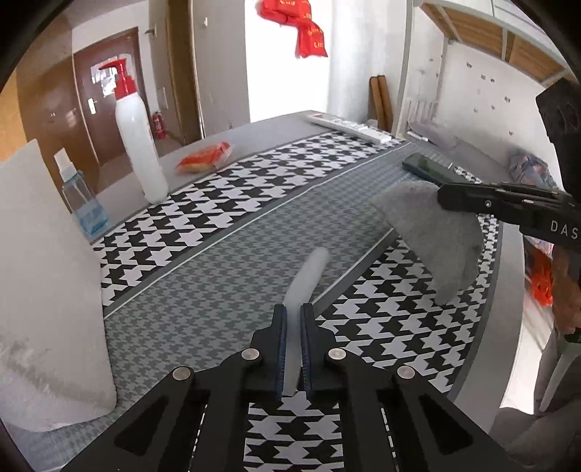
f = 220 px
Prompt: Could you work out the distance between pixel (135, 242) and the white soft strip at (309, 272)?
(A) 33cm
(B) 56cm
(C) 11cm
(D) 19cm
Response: D

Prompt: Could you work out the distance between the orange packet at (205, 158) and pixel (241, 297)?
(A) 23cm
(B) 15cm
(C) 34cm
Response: A

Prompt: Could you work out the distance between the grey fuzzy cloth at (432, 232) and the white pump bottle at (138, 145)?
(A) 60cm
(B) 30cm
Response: B

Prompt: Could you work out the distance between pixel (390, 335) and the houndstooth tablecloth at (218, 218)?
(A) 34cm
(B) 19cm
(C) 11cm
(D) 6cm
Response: B

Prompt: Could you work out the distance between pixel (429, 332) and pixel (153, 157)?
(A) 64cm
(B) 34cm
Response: B

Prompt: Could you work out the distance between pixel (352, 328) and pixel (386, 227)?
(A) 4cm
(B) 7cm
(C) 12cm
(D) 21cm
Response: C

